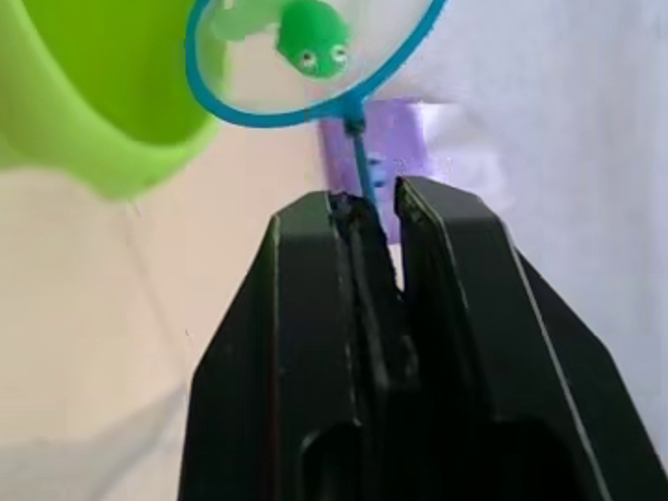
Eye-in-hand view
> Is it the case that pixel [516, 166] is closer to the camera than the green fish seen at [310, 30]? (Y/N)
N.
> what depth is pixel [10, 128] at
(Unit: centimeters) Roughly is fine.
About 17 cm from the camera.
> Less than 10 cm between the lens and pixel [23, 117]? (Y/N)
N.
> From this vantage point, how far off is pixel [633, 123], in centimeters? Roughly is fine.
Close to 66 cm.
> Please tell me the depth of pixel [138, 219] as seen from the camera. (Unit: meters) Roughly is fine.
It's roughly 0.34 m from the lens.
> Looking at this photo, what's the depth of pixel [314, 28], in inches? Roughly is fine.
It's about 7 in away.
